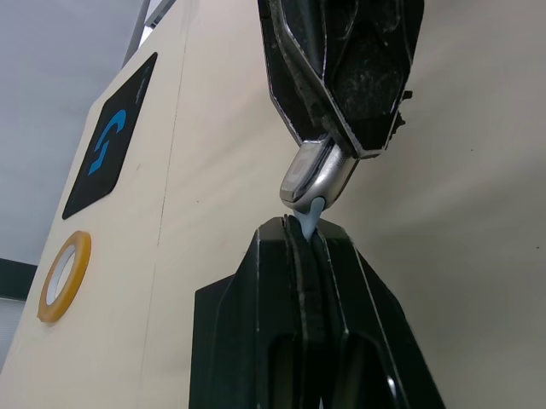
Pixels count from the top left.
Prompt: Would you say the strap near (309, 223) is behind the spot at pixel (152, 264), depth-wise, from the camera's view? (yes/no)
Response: No.

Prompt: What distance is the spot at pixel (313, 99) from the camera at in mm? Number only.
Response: 73

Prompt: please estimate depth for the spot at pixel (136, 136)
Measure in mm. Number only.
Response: 476

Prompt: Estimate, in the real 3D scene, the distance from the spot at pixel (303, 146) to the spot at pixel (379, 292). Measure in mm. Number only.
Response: 38

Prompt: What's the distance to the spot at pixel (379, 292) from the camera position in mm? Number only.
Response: 63

